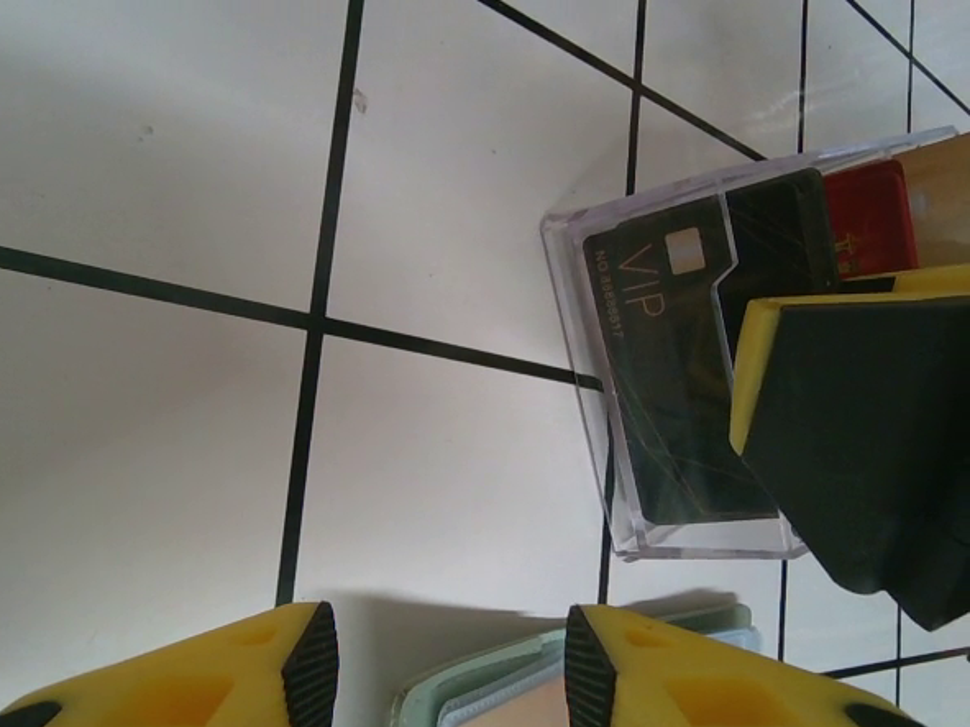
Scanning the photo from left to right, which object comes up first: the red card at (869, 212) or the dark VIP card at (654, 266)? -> the dark VIP card
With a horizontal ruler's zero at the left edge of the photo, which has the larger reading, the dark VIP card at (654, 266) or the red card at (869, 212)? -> the red card
